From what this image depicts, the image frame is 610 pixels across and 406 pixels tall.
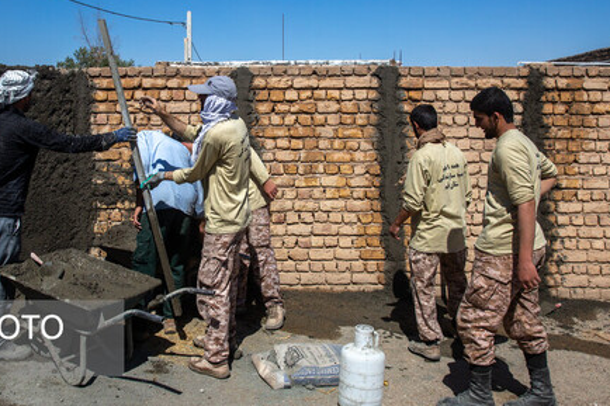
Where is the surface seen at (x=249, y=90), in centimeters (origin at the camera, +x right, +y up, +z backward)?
(-57, 116, -566)

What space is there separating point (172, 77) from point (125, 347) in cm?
281

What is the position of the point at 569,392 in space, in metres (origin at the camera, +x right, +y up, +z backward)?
(1.80, -1.29, -4.08)

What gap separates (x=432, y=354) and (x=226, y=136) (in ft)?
7.55

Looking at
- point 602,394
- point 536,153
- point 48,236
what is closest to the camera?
point 536,153

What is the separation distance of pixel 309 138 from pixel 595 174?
2.95 metres

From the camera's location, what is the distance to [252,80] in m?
5.66

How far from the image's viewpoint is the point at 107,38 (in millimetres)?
4214

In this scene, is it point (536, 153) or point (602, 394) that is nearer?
point (536, 153)

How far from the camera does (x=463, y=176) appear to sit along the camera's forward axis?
14.6 ft

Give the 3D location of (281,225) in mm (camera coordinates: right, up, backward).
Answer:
(-245, -227, -5788)

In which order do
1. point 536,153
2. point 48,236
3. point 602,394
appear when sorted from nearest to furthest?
point 536,153
point 602,394
point 48,236

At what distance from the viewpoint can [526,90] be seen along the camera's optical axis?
5901mm

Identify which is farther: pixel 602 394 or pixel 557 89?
pixel 557 89

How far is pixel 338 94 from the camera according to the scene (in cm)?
575

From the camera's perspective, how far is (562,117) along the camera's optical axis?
5926 millimetres

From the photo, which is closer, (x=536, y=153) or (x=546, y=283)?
(x=536, y=153)

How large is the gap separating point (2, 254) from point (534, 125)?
16.7ft

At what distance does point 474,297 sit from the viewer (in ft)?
11.6

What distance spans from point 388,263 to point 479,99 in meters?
2.74

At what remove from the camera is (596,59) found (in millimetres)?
9390

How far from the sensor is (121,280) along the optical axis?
13.2 ft

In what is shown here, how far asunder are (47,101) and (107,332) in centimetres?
271
